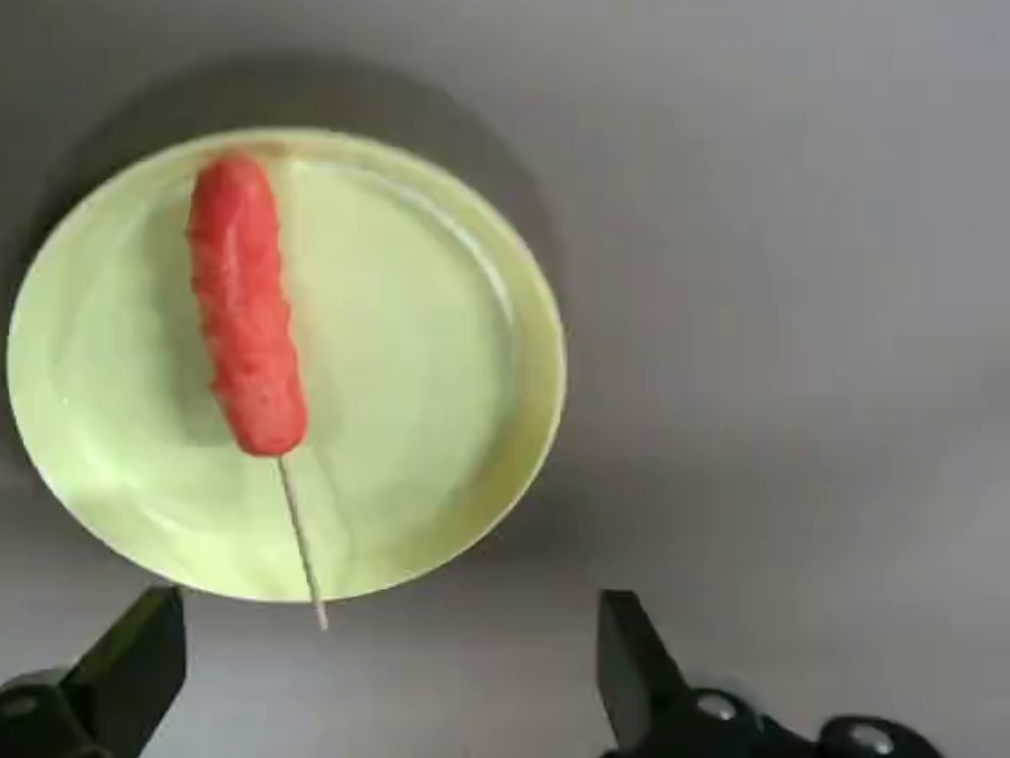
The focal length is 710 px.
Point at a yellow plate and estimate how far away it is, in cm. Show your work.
Pixel: (410, 365)
Opposite edges: (6, 366), (564, 366)
Span in pixels = 564 − 6 = 558 px
Physical span ≈ 18.7 cm
Depth = focal length × physical span / span in pixels = 710 × 18.7 / 558 = 23.8 cm
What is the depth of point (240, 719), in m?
0.351
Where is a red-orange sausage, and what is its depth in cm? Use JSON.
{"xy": [247, 303], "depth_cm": 21.1}
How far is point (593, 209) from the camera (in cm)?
24.2
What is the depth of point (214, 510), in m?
0.279
